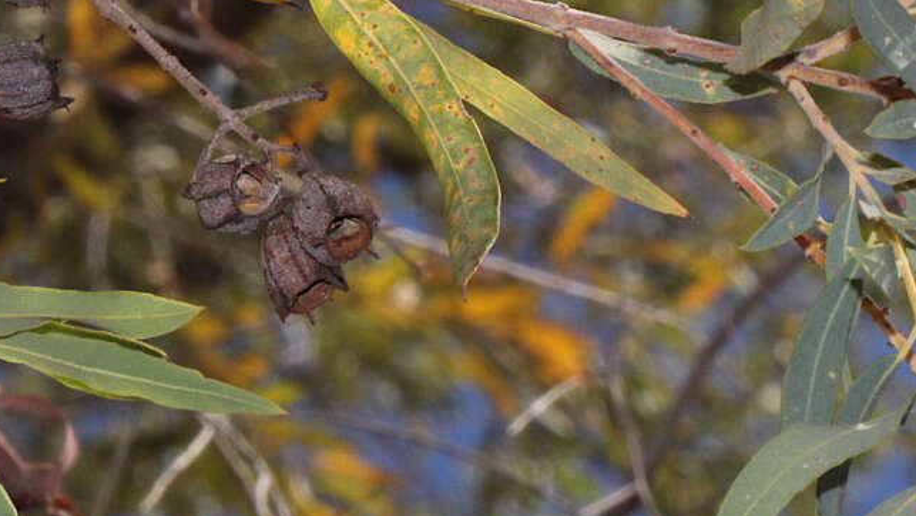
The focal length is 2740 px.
<question>What is the depth value of the dried capsule on stem near [7, 81]?</question>
<answer>approximately 0.454 m</answer>
<question>Where along the depth axis is the yellowing leaf near [418, 104], counting from the camera?</question>
<answer>approximately 0.467 m</answer>
<question>depth of the cluster of seed capsules near [287, 225]</question>
<answer>approximately 0.464 m</answer>
